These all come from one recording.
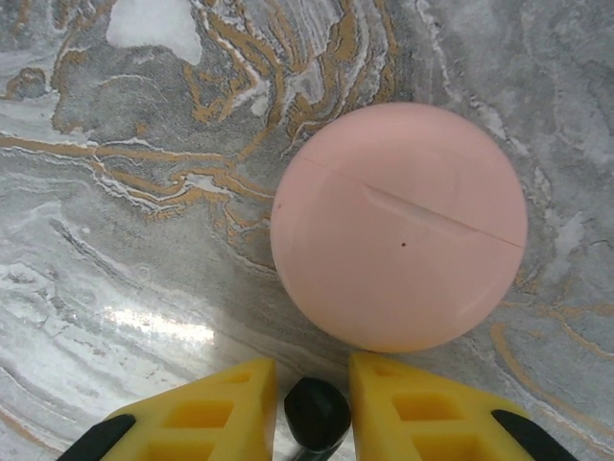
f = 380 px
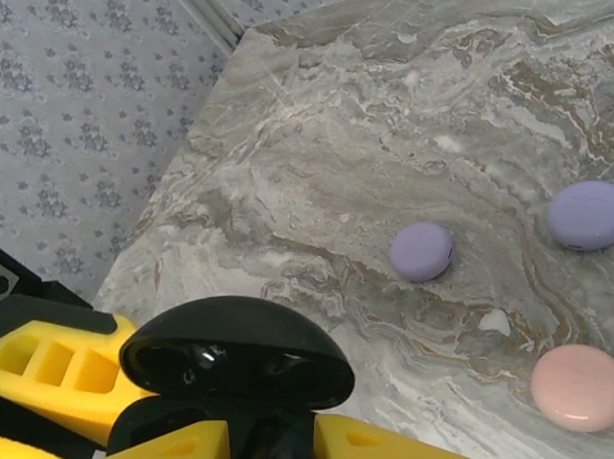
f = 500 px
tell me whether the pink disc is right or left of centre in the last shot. Right.
